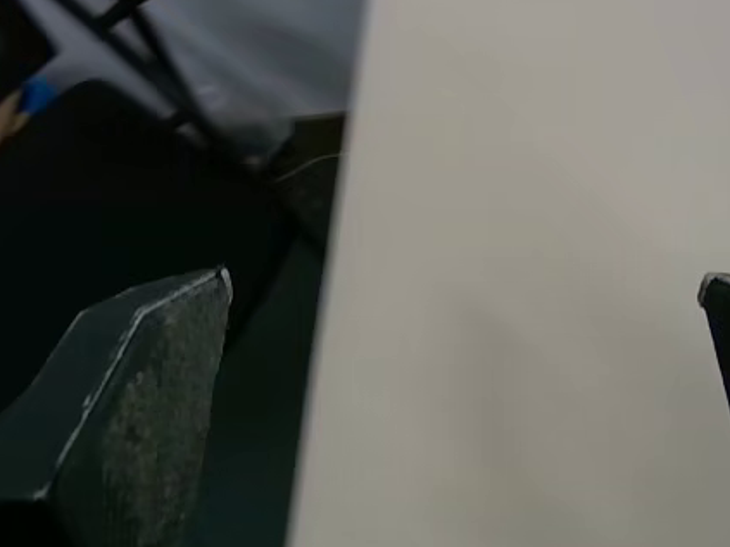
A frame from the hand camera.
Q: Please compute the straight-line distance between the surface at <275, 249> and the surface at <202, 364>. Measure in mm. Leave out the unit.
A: 685
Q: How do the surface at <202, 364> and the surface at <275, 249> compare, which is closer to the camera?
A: surface at <202, 364>
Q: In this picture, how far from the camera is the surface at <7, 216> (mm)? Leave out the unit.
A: 837
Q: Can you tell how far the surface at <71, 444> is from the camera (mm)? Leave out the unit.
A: 59
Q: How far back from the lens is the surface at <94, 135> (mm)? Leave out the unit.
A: 852
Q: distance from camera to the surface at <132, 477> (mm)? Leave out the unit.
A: 68
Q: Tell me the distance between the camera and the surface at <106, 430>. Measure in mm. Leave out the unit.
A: 64
